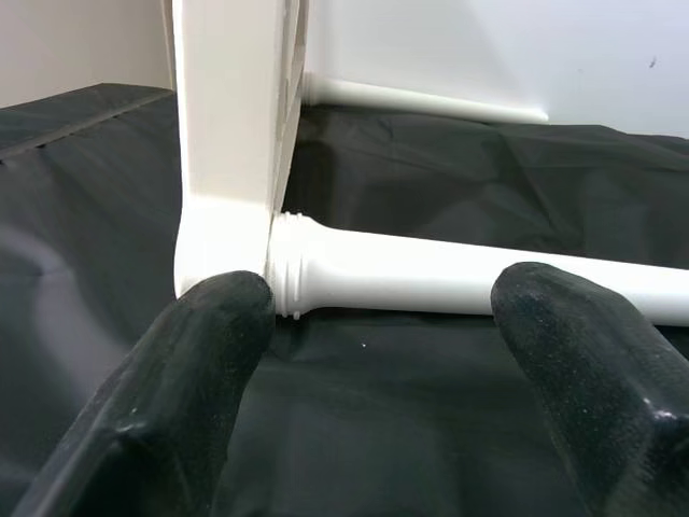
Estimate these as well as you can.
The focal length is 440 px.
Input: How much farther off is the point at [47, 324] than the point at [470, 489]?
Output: 1.6 inches
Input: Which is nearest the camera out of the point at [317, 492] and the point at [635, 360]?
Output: The point at [635, 360]
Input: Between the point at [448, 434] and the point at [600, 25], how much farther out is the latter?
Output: 18.7 inches
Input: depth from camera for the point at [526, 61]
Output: 25.6 inches
